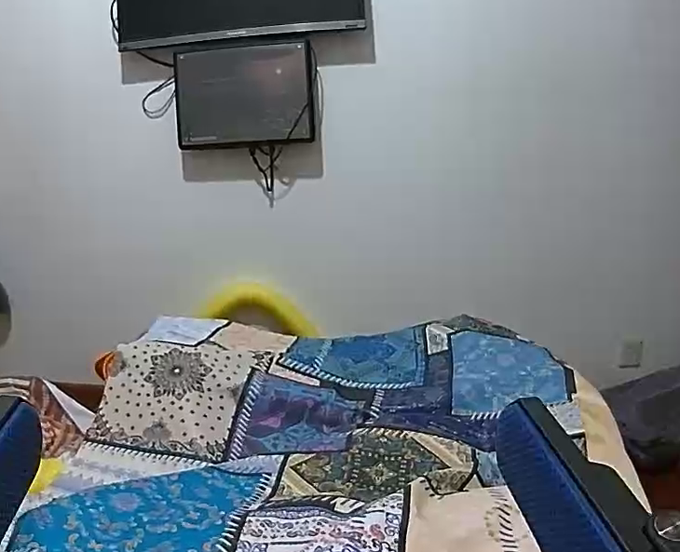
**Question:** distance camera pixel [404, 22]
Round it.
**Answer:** roughly 156 centimetres

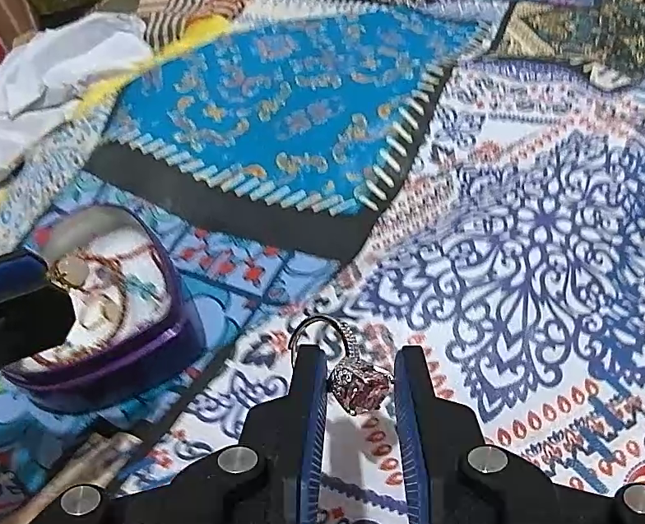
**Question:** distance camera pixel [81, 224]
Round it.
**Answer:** roughly 25 centimetres

